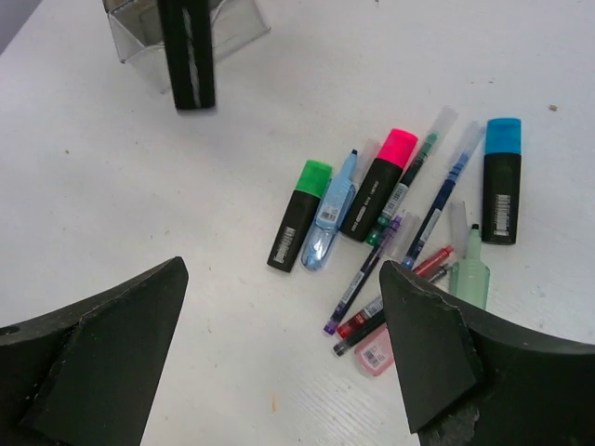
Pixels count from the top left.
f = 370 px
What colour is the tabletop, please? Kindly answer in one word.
White
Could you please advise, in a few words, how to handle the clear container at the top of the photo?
Grip the rim gently.
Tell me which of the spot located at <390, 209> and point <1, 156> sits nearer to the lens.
The spot located at <390, 209> is nearer the lens.
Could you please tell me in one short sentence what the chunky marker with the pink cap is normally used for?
It is normally used for highlighting text.
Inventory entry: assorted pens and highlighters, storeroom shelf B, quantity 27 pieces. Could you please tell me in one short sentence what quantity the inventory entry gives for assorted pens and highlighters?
The inventory entry gives a quantity of 27 pieces.
